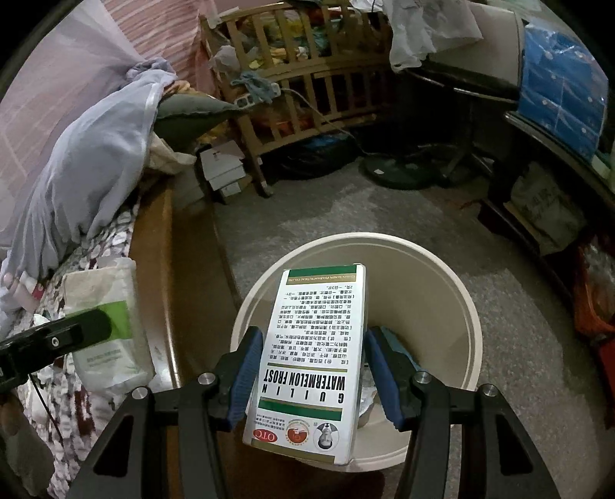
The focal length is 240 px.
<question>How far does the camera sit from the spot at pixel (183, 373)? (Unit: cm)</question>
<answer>Roughly 15.0cm</answer>
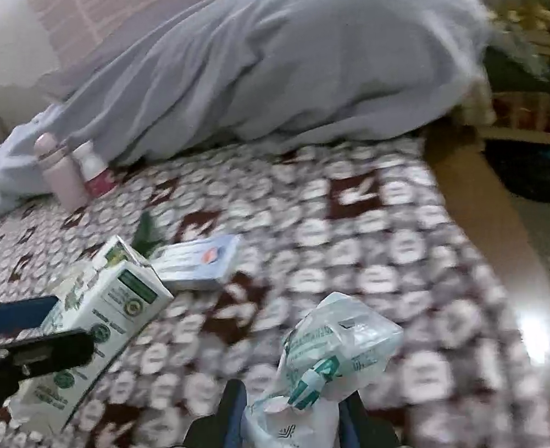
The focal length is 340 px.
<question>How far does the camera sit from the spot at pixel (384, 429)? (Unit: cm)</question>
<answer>Roughly 7.5cm</answer>
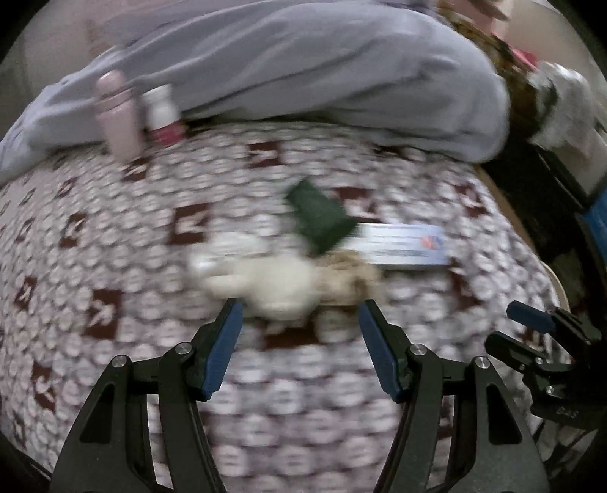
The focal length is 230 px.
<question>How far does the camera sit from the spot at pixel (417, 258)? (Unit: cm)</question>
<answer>Roughly 20.1cm</answer>
